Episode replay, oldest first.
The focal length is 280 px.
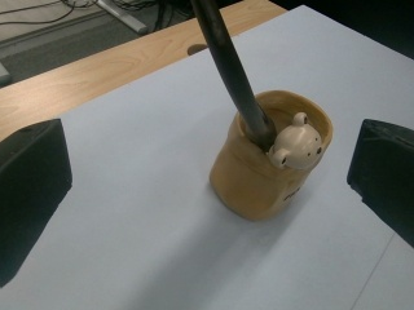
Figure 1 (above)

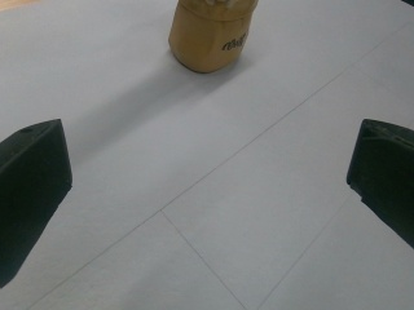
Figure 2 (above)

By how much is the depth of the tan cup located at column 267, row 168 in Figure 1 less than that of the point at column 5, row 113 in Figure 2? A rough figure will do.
4 centimeters
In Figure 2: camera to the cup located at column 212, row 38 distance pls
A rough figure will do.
approximately 26 centimeters
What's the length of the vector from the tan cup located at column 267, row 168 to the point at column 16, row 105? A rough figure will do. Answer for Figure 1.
approximately 29 centimeters
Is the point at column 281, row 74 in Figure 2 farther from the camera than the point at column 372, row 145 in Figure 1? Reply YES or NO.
YES
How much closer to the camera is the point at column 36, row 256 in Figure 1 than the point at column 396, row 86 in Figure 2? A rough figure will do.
15 centimeters
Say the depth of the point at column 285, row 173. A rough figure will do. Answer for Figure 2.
approximately 25 centimeters
